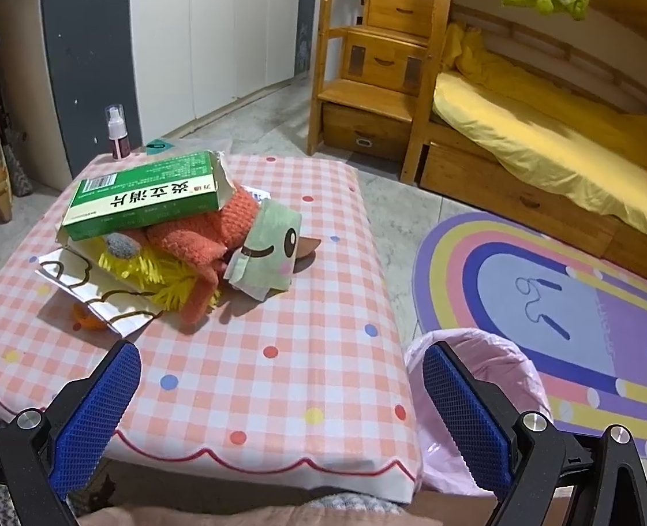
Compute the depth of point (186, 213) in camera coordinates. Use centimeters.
27 cm
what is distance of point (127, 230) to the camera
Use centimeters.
26 cm
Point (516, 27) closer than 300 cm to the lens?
yep
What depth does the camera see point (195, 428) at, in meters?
0.23 m
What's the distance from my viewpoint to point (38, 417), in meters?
0.06 m
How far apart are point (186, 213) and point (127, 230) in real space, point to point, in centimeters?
5 cm
